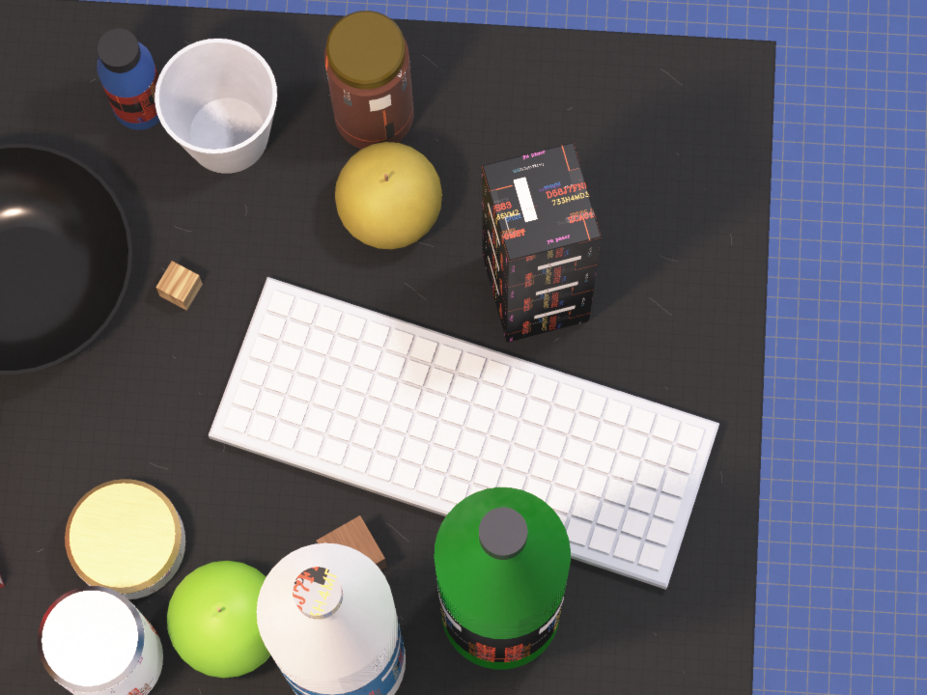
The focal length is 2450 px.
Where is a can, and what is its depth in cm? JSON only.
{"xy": [126, 538], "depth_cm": 178.3}
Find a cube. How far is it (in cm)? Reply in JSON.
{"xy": [179, 285], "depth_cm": 184.3}
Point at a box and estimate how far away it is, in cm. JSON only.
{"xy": [539, 241], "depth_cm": 165.2}
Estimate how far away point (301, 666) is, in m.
1.551
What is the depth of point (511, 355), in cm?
185.1
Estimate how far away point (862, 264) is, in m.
2.850
